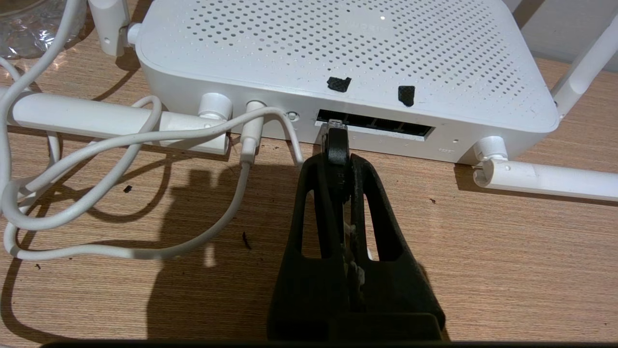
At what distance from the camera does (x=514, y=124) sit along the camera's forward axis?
152 mm

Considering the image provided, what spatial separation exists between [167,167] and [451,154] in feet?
0.48

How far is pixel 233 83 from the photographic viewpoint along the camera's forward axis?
133mm

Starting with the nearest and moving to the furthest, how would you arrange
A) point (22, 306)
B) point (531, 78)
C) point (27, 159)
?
point (22, 306) < point (27, 159) < point (531, 78)

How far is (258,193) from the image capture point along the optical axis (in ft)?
0.49

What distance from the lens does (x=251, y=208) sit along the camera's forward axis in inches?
5.70

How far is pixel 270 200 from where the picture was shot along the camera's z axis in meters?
0.15

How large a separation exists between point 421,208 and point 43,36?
8.24 inches

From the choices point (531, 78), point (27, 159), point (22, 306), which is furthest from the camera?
point (531, 78)

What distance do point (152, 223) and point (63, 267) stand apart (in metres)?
0.03

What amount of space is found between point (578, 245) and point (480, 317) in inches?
2.99

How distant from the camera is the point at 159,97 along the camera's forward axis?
0.466 ft

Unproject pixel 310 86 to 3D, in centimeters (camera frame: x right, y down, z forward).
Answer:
(0.1, -4.4, 13.9)

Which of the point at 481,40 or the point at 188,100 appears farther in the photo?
the point at 481,40

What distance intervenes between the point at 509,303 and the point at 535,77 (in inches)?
4.74

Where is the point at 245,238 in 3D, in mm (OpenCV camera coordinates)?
(-27, 23, 137)

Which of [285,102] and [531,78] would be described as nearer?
[285,102]

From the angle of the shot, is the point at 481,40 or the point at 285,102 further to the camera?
the point at 481,40

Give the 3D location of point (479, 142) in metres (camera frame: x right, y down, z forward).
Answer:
(0.087, -0.022, 0.159)

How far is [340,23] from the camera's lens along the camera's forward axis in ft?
0.52

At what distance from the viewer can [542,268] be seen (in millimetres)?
150

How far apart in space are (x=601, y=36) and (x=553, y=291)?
0.13 meters

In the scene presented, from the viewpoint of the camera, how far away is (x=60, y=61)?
0.17 m
